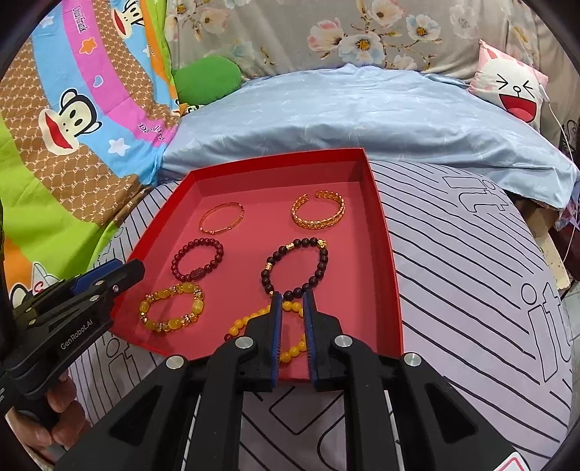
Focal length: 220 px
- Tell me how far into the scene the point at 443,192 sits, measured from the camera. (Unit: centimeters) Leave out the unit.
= 23.4
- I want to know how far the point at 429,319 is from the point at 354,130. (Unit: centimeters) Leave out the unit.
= 32.8
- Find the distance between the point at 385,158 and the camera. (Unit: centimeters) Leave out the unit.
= 36.6
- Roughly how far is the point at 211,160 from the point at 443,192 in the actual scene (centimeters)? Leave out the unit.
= 43.1
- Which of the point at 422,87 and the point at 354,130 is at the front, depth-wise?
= point at 354,130
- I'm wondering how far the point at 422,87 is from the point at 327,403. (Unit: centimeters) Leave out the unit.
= 90.1
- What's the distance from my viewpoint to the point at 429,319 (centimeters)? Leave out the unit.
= 14.3
